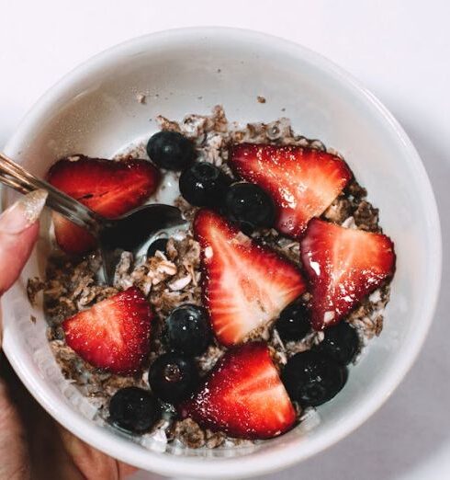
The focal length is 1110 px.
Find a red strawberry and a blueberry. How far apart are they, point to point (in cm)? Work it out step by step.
Red strawberry: pixel (241, 279), depth: about 33.2 cm
Blueberry: pixel (313, 378), depth: about 31.9 cm
Gap across the image: about 3.5 cm
Depth gap = 33.2 - 31.9 = 1.3 cm
Straight-line distance = sqrt(gap across the image^2 + depth gap^2) = sqrt(3.5^2 + 1.3^2) = 3.7 cm
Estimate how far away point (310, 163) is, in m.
0.341
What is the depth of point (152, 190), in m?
0.358
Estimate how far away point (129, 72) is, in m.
0.341
